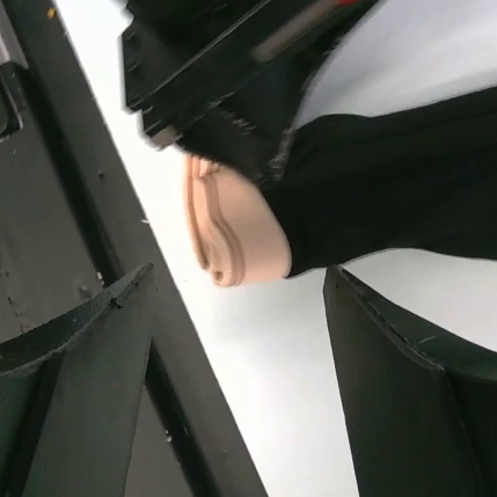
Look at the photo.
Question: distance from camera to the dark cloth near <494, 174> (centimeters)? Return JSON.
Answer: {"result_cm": 23.9}

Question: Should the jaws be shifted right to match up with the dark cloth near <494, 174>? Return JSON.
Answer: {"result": true}

